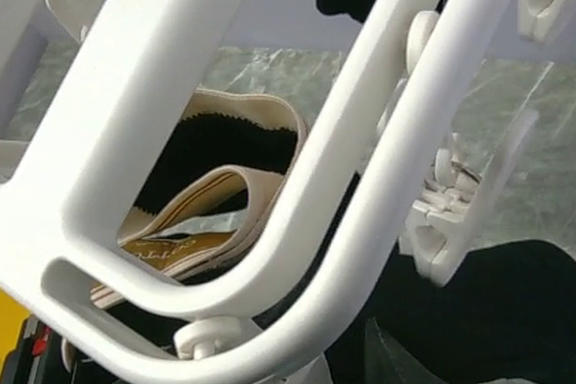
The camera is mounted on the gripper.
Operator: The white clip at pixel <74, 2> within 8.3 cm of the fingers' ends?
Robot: no
